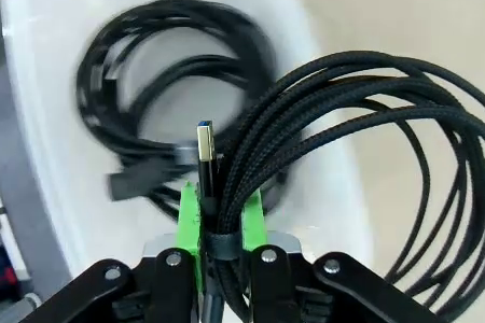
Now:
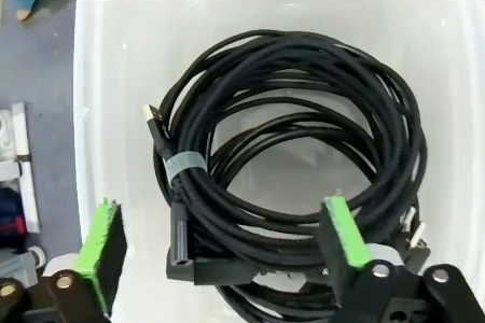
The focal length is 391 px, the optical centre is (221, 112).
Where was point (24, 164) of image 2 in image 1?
[1, 216]
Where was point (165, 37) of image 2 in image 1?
[77, 35]
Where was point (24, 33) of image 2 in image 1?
out of view
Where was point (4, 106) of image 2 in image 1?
out of view
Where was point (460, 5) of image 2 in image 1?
out of view
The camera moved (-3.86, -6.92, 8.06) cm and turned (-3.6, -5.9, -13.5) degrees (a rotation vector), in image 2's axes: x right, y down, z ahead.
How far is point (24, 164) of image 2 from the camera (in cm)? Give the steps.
Same point in image 1: (1, 216)
Lens distortion: too large to triangulate
Depth ≈ 133.3 cm
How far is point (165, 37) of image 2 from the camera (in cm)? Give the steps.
Same point in image 1: (77, 35)
Lens distortion: too large to triangulate
Depth ≈ 28.7 cm
